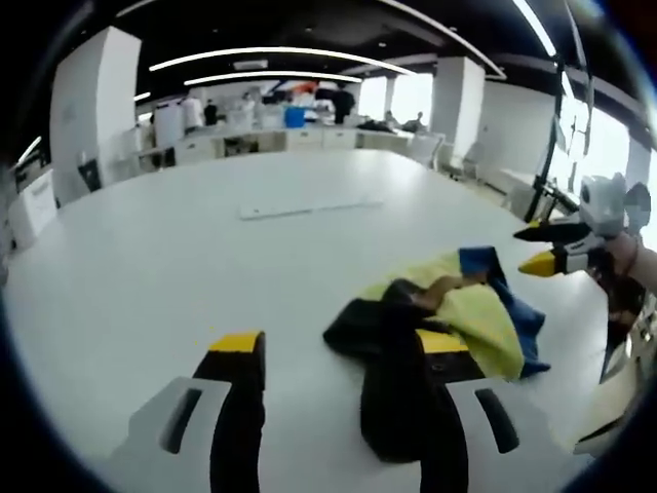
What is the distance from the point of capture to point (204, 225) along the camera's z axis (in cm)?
33.0

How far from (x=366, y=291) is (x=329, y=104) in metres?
5.608

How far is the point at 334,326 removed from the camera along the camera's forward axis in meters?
0.180

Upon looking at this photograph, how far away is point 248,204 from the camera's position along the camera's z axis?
40.2 cm

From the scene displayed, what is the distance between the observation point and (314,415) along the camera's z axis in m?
0.123

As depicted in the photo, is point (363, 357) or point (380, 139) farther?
point (380, 139)

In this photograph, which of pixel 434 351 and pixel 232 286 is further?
pixel 232 286

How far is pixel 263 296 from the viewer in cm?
22.0

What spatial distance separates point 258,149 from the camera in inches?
161.50

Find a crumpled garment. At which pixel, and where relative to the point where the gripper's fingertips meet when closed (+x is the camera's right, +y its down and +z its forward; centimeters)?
(467, 313), offset (11.5, 1.1, 3.2)

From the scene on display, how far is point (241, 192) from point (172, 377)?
0.412m

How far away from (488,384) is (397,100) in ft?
21.074

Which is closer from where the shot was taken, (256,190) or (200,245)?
(200,245)

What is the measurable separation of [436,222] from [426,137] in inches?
87.77

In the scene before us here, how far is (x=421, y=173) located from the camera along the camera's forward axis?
745 mm

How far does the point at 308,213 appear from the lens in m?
0.390

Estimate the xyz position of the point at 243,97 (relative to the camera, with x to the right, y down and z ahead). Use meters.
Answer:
(-2.441, -3.810, 4.439)

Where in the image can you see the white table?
(154,267)

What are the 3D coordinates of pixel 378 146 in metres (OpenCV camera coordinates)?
(0.584, -1.333, 2.810)
